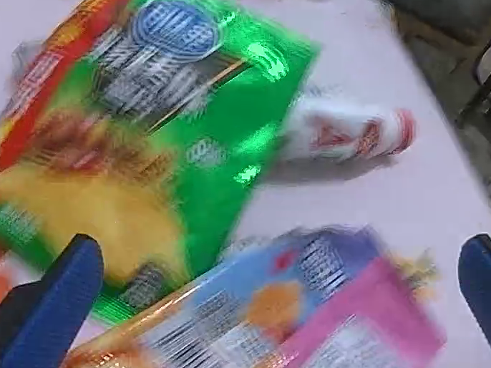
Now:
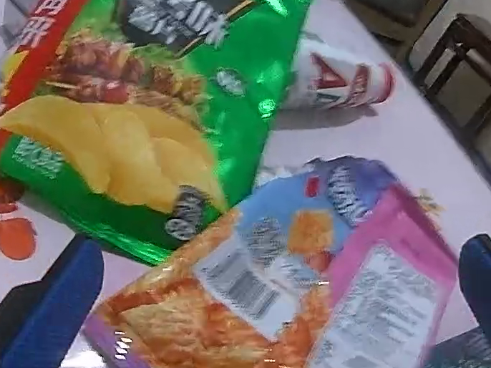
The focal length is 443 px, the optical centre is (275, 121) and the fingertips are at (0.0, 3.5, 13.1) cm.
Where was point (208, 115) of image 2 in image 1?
[178, 190]
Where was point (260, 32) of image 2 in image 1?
[246, 98]
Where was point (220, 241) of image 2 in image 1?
[171, 314]
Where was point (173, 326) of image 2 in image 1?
out of view
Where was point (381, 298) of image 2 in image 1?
out of view
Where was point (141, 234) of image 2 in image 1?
[104, 297]
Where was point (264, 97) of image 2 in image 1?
[245, 166]
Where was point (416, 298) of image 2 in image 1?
out of view
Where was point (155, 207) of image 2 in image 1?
[113, 279]
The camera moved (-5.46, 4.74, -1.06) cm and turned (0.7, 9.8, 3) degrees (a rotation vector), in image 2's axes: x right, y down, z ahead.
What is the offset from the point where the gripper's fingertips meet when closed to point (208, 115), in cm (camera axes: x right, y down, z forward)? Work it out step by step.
In image 1: (178, 190)
Lens distortion: small
Corrected for the turn = (178, 190) rotated by (-0.7, -9.8, -3) degrees = (99, 207)
Shift in x = 99 - 208 = -109 px
Pixels from centre = 99 - 275 = -176 px
Depth = (focal length · move right - pixels from centre · move ahead) / shift = (443 · (-5.46) - (-176) · (-1.06)) / (-109) = (-2418.78 - 186.56) / (-109) = -2605.34 / (-109) = 23.9 cm
Right of the camera = (x - centre x) · depth / focal length = (208 - 275) · 23.9 / 443 = -3.6 cm
Down from the camera = (y - centre y) · depth / focal length = (115 - 121) · 23.9 / 443 = -0.3 cm
Offset = (right, down, depth) - fingertips = (-3.6, -0.3, 23.9) - (0.0, 3.5, 13.1) = (-3.6, -3.8, 10.8) cm
If I closed now, would that point be between the fingertips? no
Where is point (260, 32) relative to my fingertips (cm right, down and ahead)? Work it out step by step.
In image 1: (246, 98)
Lens distortion: small
Corrected for the turn = (246, 98) rotated by (-0.7, -9.8, -3) degrees = (167, 107)
Shift in x = 167 - 260 = -93 px
Pixels from centre = 167 - 275 = -108 px
Depth = (focal length · move right - pixels from centre · move ahead) / shift = (443 · (-5.46) - (-108) · (-1.06)) / (-93) = (-2418.78 - 114.48) / (-93) = -2533.26 / (-93) = 27.2 cm
Right of the camera = (x - centre x) · depth / focal length = (260 - 275) · 27.2 / 443 = -0.9 cm
Down from the camera = (y - centre y) · depth / focal length = (32 - 121) · 27.2 / 443 = -5.5 cm
Offset = (right, down, depth) - fingertips = (-0.9, -5.5, 27.2) - (0.0, 3.5, 13.1) = (-0.9, -9.0, 14.1) cm
If I closed now, would that point be between the fingertips? no
